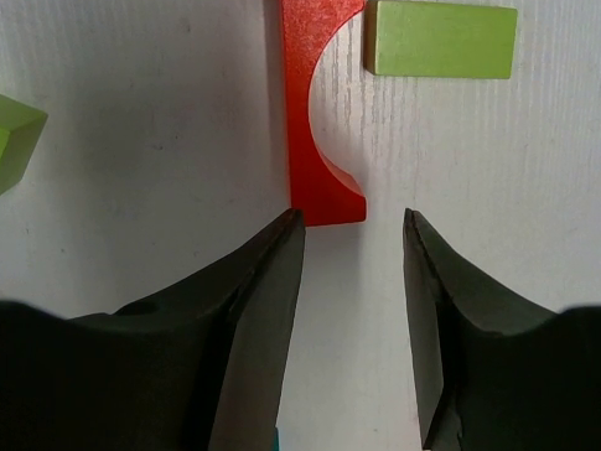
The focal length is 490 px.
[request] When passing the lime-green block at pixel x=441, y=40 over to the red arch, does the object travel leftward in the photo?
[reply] Yes
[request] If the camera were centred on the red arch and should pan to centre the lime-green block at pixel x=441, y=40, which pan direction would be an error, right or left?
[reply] Left
